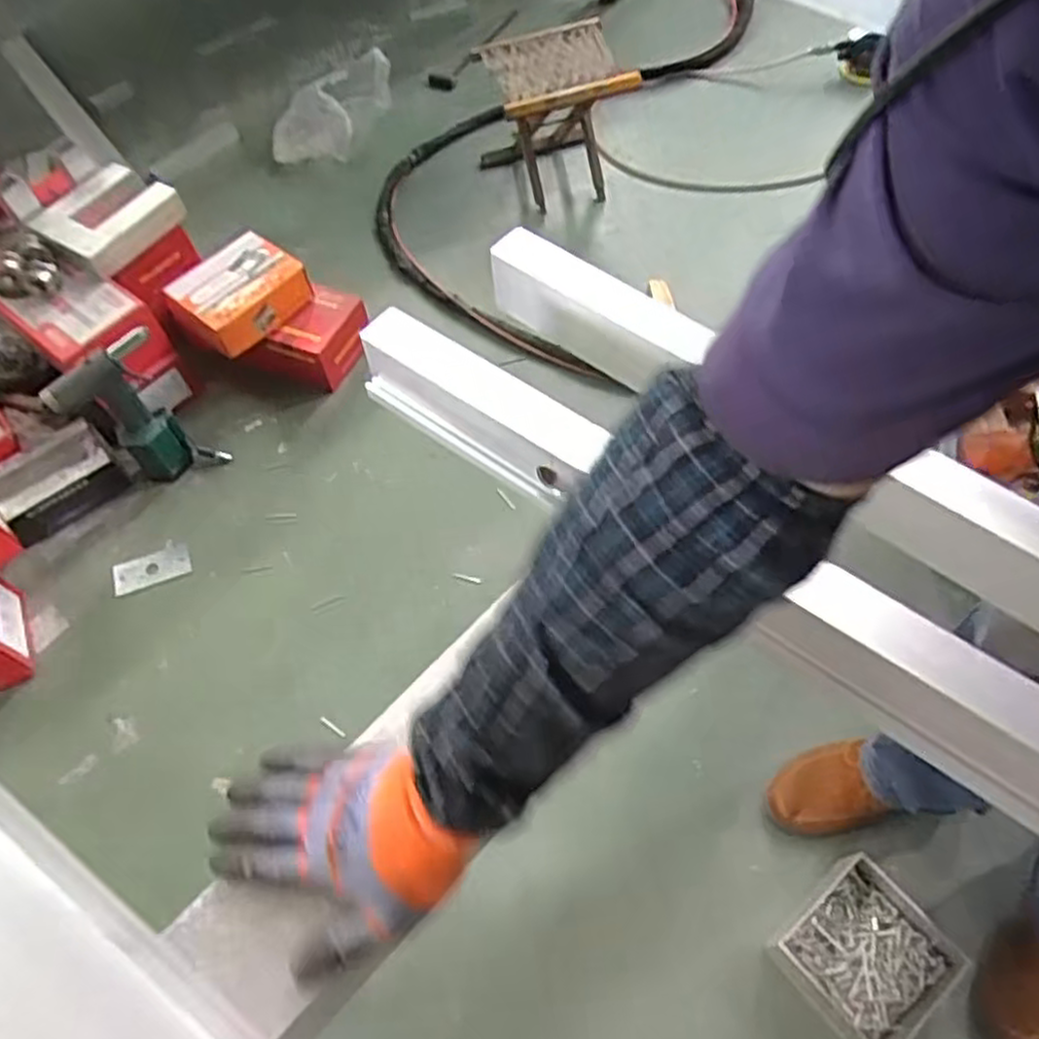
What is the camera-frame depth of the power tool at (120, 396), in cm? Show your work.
Opposite edges: (88, 357), (172, 481)
Physical size parallel to the image plane ≈ 24.0 cm
Apparent size = √((172 - 88)² + (481 - 357)²) = 150 px
Focal length ≈ 760 px
Distance = focal length · physical size / apparent size = 760 · 24.0 / 150 = 121.6 cm
